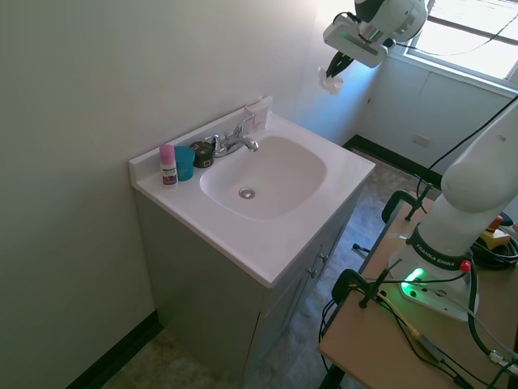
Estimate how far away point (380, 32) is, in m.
0.788
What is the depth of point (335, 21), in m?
0.884
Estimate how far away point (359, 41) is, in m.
0.922
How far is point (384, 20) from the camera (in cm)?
75.2
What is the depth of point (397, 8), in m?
0.736
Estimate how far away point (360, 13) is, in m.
0.749
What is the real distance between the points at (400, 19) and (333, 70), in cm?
27.6
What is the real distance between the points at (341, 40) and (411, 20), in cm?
20.5
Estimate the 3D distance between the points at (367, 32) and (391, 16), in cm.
13.3
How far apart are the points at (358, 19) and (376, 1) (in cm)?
6.3
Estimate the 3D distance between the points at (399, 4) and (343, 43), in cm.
20.5
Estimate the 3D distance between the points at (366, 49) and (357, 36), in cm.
5.7
